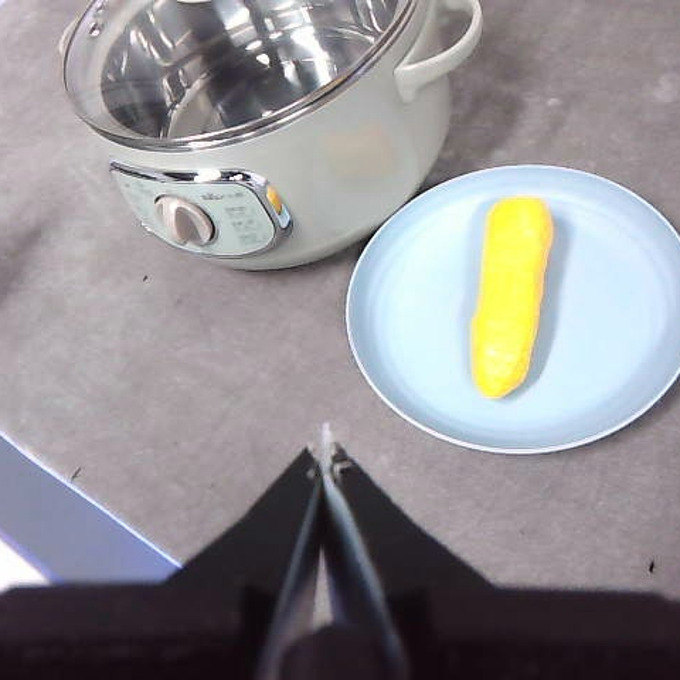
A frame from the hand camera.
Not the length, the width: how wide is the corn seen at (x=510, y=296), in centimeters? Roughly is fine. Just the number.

4

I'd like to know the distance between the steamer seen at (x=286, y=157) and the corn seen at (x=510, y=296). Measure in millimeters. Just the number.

149

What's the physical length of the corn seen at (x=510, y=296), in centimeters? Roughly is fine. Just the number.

13

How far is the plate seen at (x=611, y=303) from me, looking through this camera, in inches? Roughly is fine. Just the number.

15

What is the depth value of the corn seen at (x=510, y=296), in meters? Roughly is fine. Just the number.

0.36

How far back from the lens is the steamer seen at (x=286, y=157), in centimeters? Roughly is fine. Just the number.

36

